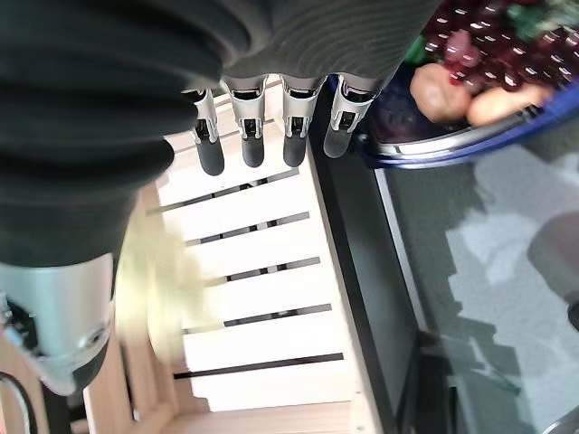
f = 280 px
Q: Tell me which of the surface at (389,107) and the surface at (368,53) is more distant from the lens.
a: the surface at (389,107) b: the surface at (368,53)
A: a
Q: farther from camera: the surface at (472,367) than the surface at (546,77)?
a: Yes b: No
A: a
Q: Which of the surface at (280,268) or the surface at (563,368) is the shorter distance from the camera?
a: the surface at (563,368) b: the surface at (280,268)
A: b
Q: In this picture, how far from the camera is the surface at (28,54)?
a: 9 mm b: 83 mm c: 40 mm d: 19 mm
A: c
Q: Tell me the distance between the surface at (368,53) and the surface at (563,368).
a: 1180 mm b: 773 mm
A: b
